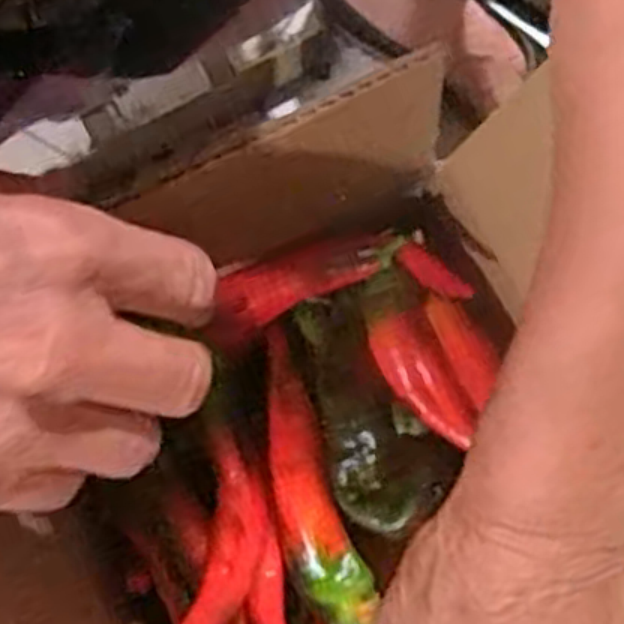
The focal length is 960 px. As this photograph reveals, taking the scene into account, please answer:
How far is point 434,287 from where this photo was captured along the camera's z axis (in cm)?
35.5

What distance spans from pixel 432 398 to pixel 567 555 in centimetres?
8.0

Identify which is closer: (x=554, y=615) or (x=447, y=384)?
(x=554, y=615)

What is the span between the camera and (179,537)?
348 mm

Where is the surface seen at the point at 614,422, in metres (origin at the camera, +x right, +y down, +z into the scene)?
(0.085, 0.031, 0.267)

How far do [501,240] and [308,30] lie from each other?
0.41 metres

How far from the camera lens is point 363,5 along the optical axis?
0.64 m

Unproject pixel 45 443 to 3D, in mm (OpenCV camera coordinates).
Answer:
(-61, 30, 231)

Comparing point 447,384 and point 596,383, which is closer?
point 596,383

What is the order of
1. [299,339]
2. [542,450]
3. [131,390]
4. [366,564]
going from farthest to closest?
1. [299,339]
2. [366,564]
3. [542,450]
4. [131,390]

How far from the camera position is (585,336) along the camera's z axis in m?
0.26

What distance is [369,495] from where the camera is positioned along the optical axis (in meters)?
0.34

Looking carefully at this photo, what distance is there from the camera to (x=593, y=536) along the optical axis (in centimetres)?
28.2

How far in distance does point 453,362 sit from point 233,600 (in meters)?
0.11

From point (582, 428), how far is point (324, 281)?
0.13m

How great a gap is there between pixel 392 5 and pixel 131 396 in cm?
44.8

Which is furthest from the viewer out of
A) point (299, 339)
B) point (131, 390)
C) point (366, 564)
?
point (299, 339)

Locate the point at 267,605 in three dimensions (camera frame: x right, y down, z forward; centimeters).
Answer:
(-1.5, 10.0, 33.7)

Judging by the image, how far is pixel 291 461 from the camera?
0.34 metres

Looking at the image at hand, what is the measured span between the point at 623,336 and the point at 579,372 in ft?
0.05

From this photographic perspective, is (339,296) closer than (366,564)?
No

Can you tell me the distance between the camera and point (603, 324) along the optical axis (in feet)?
0.83

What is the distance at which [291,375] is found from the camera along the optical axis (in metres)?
0.36
